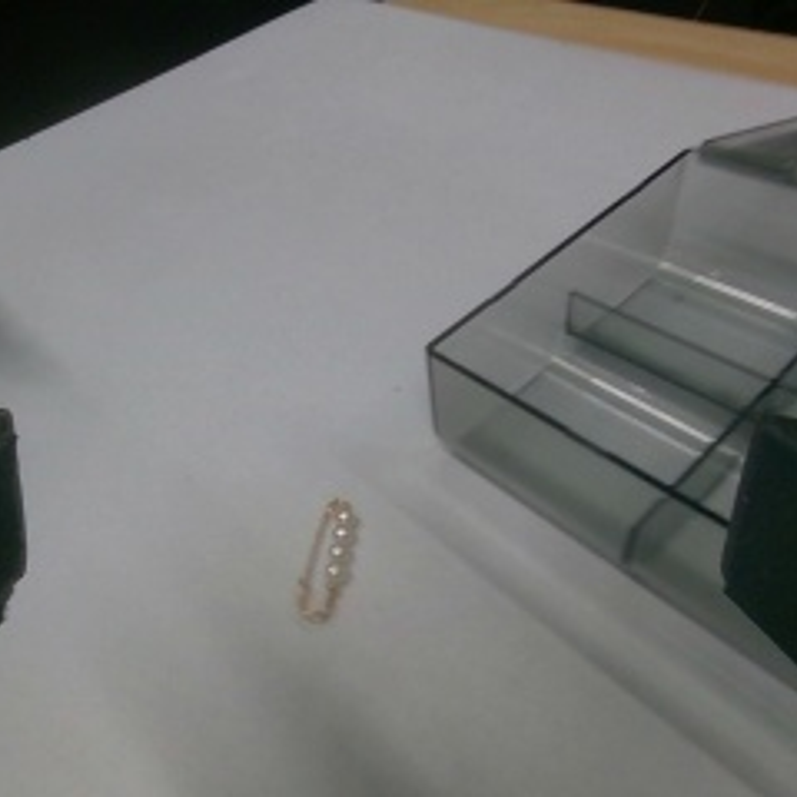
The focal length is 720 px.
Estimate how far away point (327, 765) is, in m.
0.162
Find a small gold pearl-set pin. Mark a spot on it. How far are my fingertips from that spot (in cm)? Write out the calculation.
Where the fingertips would meet: at (354, 440), depth ≈ 11.2 cm
Small gold pearl-set pin: at (327, 559), depth ≈ 19.9 cm
Forward = object depth - fingertip depth = 19.9 - 11.2 = 8.7 cm
Right of the fingertips ≈ -0.1 cm
Down from the fingertips ≈ 3.8 cm
Straight-line distance = √(forward² + right² + down²) = √(8.7² + (-0.1)² + 3.8²) = 9.5 cm
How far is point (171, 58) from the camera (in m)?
0.507
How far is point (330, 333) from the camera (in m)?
0.263
